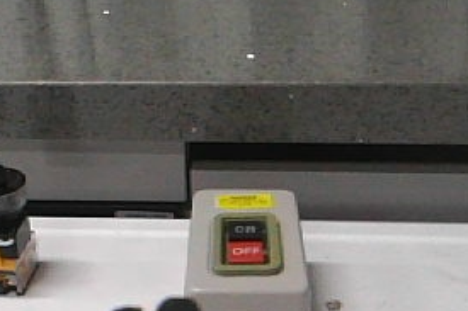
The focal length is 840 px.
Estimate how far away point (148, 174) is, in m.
0.539
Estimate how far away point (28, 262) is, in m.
0.473
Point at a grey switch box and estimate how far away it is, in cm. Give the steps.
Pixel: (247, 277)
Opposite edges: (186, 282), (308, 282)
Apparent span = 308 - 186 = 122 px
Physical span: about 5.6 cm
Distance from the camera = focal length * physical span / apparent span = 840 * 5.6 / 122 = 38.6 cm
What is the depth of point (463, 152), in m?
0.509
